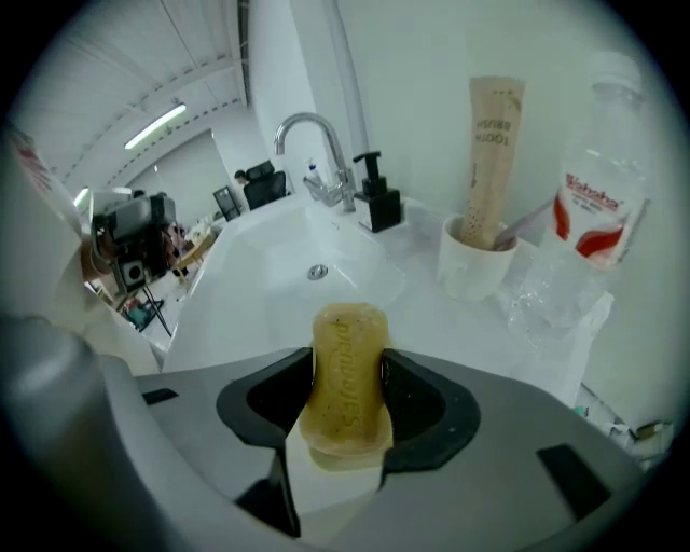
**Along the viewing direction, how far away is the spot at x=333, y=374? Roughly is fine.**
About 8 cm

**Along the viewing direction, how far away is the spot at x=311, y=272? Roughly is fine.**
About 51 cm

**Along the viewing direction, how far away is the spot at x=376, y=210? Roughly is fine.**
About 27 cm

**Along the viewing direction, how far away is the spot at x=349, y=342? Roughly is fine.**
About 9 cm

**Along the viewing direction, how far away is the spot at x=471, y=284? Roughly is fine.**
About 14 cm

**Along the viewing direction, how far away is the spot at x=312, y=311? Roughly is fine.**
About 40 cm

